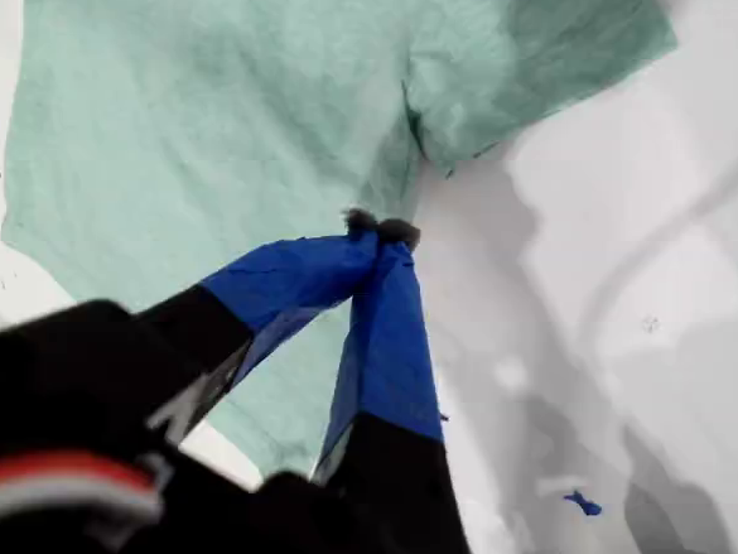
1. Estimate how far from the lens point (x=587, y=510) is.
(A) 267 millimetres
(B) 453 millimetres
(A)
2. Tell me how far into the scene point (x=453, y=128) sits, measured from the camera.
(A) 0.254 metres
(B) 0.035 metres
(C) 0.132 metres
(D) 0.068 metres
(A)
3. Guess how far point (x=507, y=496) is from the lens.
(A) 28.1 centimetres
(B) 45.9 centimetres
(A)
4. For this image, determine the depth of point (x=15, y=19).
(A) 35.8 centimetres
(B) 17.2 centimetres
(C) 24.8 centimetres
(A)
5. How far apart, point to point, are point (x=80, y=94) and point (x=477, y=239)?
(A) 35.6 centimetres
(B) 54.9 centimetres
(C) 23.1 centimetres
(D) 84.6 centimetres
(C)
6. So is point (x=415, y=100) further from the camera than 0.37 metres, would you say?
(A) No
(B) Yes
(A)
